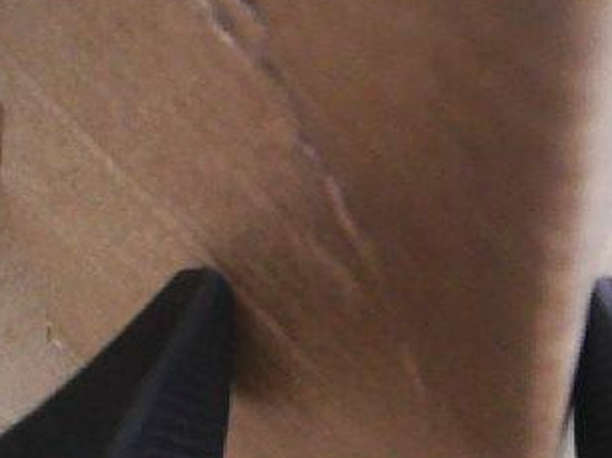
1. Depth reading at the point at (264, 54)?
1) 10 cm
2) 7 cm
1)
2. Depth reading at the point at (212, 40)?
1) 6 cm
2) 10 cm
3) 33 cm
4) 18 cm
2)
3. Depth reading at the point at (551, 116)?
1) 5 cm
2) 8 cm
3) 12 cm
2)
